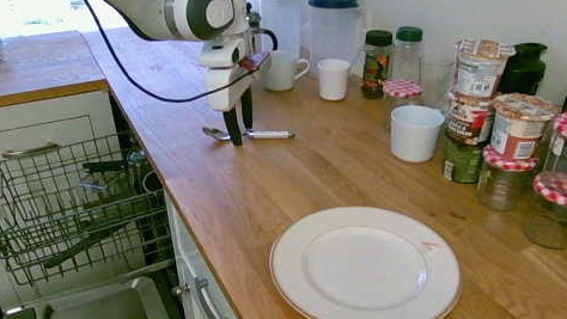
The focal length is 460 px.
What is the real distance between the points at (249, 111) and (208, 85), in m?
0.177
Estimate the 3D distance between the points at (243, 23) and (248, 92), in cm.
16.5
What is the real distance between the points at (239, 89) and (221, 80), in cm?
7.9
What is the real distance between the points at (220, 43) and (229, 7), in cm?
7.9
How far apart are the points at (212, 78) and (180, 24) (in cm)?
11.4
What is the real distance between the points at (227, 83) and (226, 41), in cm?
7.9
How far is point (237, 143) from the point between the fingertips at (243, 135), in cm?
4.7
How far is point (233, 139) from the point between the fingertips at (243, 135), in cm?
5.2
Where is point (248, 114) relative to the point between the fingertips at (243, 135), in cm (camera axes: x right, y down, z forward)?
0.9, -4.9, 1.6
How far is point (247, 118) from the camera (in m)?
1.005
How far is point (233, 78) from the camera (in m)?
0.870
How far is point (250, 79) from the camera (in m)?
0.954
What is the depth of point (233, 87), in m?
0.865
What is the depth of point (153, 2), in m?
0.752
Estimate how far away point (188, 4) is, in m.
0.720
